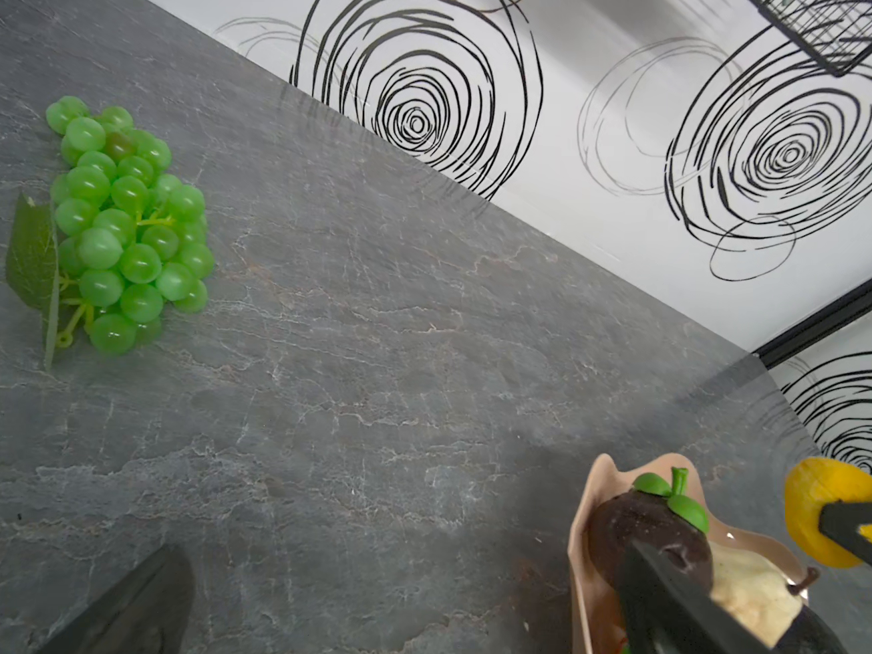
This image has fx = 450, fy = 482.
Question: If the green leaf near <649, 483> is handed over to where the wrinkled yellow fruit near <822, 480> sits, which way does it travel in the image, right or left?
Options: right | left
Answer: right

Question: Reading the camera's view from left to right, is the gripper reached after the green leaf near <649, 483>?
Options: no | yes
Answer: no

